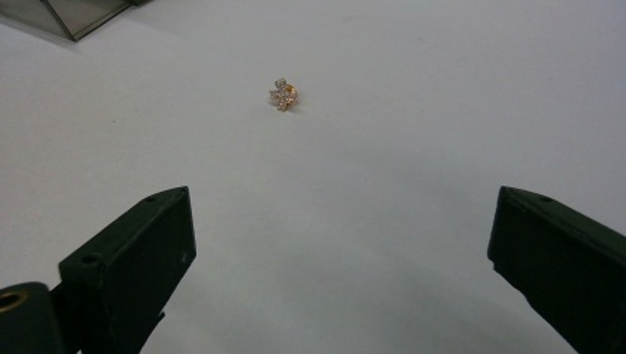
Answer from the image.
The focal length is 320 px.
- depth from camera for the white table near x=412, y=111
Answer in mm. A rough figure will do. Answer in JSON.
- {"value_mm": 182}
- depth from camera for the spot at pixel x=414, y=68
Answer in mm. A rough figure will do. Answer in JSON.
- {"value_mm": 206}
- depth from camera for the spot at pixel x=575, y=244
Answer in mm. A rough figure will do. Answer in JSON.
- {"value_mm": 65}
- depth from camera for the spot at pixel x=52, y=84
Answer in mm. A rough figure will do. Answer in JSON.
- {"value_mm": 201}
